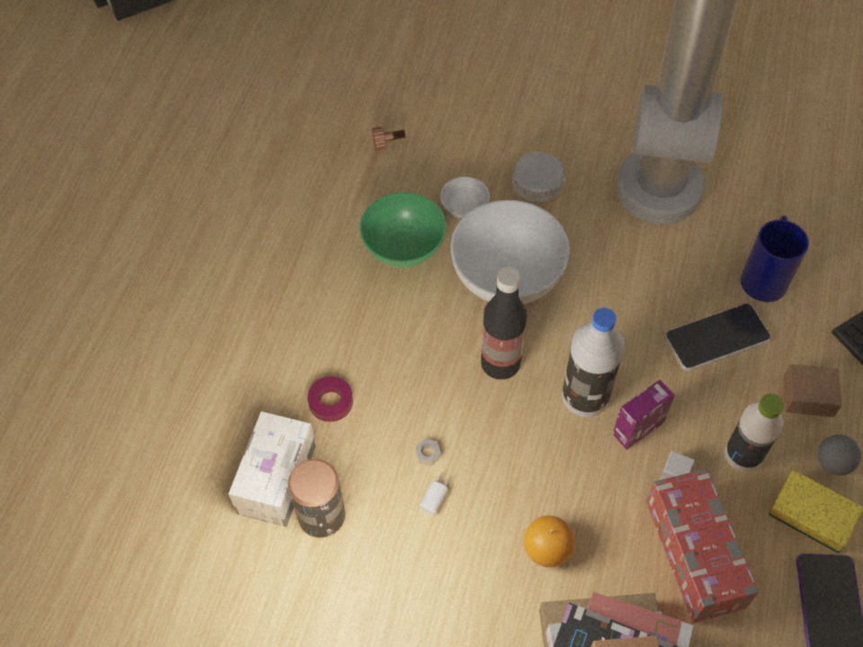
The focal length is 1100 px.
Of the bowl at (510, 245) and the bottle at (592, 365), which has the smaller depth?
Going with the bottle.
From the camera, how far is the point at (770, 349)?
5.4 ft or so.
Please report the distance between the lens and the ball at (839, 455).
It's roughly 4.9 ft from the lens.
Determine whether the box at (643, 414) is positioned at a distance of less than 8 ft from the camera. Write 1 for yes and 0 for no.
1
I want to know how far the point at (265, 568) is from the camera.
4.8 ft.
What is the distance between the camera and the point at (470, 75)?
Roughly 6.4 ft.
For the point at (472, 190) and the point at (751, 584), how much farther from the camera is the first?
That's about 1.3 ft.
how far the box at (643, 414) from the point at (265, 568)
My estimate is 1.8 ft.
